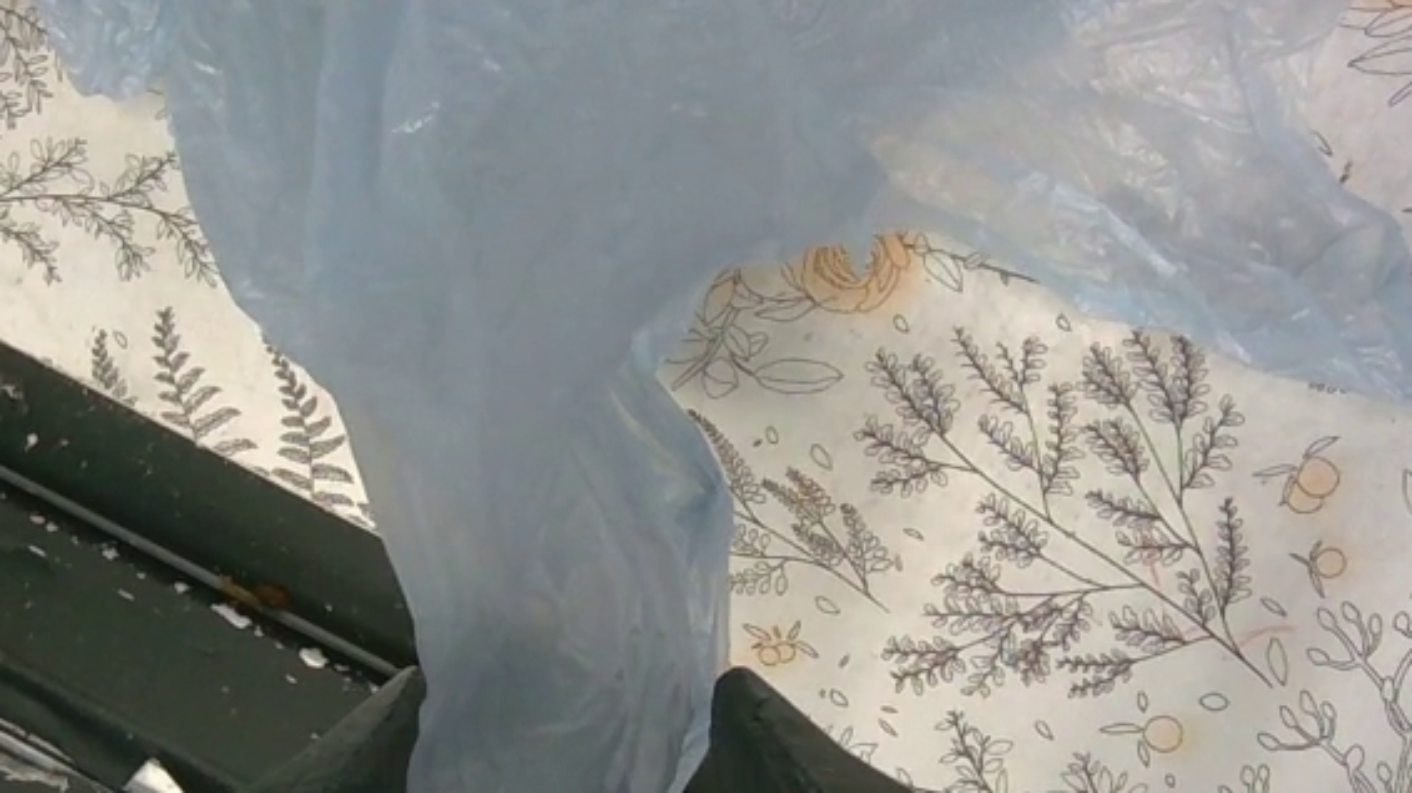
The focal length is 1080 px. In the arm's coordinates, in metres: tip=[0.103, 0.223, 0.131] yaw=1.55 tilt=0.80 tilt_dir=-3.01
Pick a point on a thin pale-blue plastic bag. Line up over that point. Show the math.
Thin pale-blue plastic bag: pixel (1036, 63)
Spot straight below the gripper: (581, 686)
Offset right in the picture ~ 0.085 m
Offset up in the picture ~ 0.119 m
Picture right, in the arm's axes = (cos(yaw), sin(yaw)) = (cos(1.55), sin(1.55)) = (0.021, 1.000)
Picture up, in the arm's axes = (-sin(yaw), cos(yaw)) = (-1.000, 0.021)
Move = offset right * picture right + offset up * picture up = 0.085 * (0.021, 1.000) + 0.119 * (-1.000, 0.021) = (-0.117, 0.087) m
Target = tip + move = (0.103, 0.223) + (-0.117, 0.087) = (-0.014, 0.310) m
Distance to move = sqrt((-0.117)**2 + 0.087**2) = 0.146 m
Lined up to begin with (within 0.02 m)? 0.146 >= 0.02, so no
